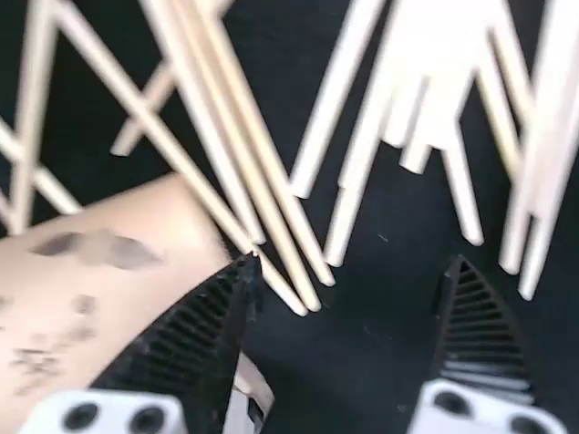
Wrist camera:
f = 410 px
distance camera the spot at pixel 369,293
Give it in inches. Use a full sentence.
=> The spot at pixel 369,293 lies at roughly 7.3 inches from the camera.
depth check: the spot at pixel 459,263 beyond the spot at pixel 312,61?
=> no
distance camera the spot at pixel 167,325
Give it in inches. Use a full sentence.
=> Seen from the camera, the spot at pixel 167,325 lies at a depth of 3.9 inches.
